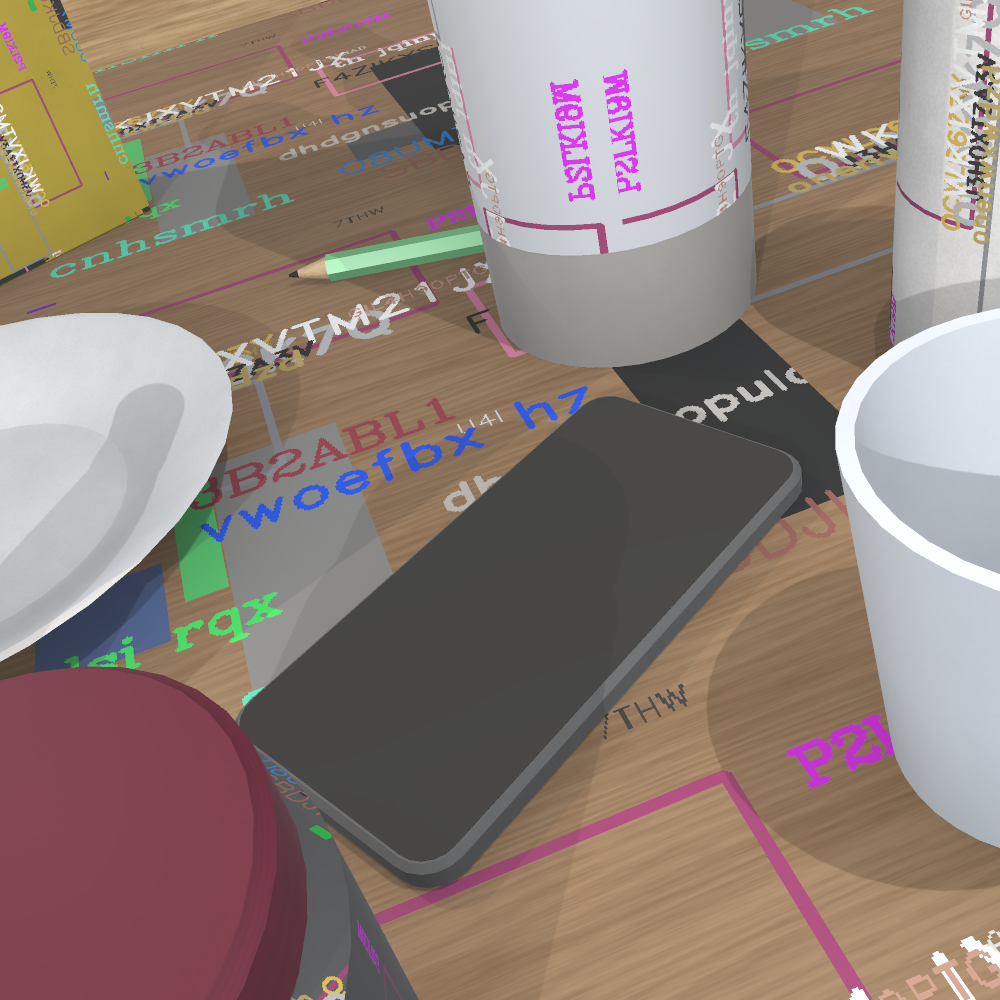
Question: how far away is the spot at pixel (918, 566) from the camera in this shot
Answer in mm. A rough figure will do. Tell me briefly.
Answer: Close to 160 millimetres.

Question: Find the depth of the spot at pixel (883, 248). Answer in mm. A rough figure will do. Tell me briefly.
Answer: Depth: 367 millimetres.

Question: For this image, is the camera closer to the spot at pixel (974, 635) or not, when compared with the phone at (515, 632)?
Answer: Yep.

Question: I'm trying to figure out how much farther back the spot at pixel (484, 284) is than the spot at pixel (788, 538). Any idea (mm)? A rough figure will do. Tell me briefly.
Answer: by 125 millimetres

